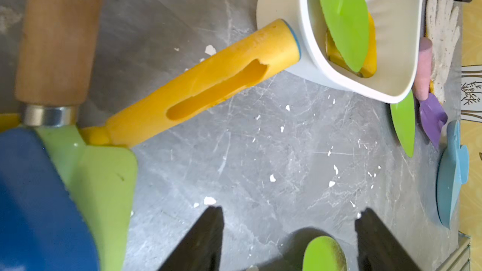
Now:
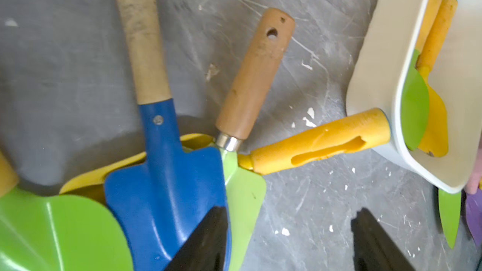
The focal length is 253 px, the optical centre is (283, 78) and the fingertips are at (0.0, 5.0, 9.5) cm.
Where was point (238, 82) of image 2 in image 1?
[27, 20]
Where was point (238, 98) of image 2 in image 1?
[33, 44]
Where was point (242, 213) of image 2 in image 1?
[109, 204]
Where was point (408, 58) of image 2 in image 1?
out of view
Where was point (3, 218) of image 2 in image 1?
out of view
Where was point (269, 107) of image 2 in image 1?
[137, 54]
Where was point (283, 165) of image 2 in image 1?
[159, 124]
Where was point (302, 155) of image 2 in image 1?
[181, 104]
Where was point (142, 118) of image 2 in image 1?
out of view
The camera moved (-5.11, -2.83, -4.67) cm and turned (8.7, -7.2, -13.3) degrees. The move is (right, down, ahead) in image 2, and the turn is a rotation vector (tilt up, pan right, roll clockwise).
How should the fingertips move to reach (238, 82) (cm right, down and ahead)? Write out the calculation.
In image 1: (27, 20)
Lens distortion: small
Without the rotation = (27, 20) rotated by (-8.7, 7.2, 13.3) degrees = (104, 17)
Parallax in x = 104 - 238 = -134 px
Pixels from centre = 104 - 283 = -179 px
Depth = (focal length * move right - pixels from centre * move ahead) / parallax = (253 * (-5.11) - (-179) * (-4.67)) / (-134) = (-1292.83 - 835.93) / (-134) = -2128.76 / (-134) = 15.9 cm
Right of the camera = (x - centre x) * depth / focal length = (238 - 283) * 15.9 / 253 = -2.8 cm
Down from the camera = (y - centre y) * depth / focal length = (82 - 78) * 15.9 / 253 = 0.3 cm
From the fingertips = (right, down, depth) - fingertips = (-2.8, 0.3, 15.9) - (0.0, 5.0, 9.5) = (-2.8, -4.7, 6.4) cm
Between the fingers? no
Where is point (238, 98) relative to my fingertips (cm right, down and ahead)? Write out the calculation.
In image 1: (33, 44)
Lens distortion: small
Without the rotation = (33, 44) rotated by (-8.7, 7.2, 13.3) degrees = (102, 38)
Parallax in x = 102 - 238 = -136 px
Pixels from centre = 102 - 283 = -181 px
Depth = (focal length * move right - pixels from centre * move ahead) / parallax = (253 * (-5.11) - (-181) * (-4.67)) / (-136) = (-1292.83 - 845.27) / (-136) = -2138.1 / (-136) = 15.7 cm
Right of the camera = (x - centre x) * depth / focal length = (238 - 283) * 15.7 / 253 = -2.8 cm
Down from the camera = (y - centre y) * depth / focal length = (98 - 78) * 15.7 / 253 = 1.2 cm
From the fingertips = (right, down, depth) - fingertips = (-2.8, 1.2, 15.7) - (0.0, 5.0, 9.5) = (-2.8, -3.8, 6.2) cm
Between the fingers? no
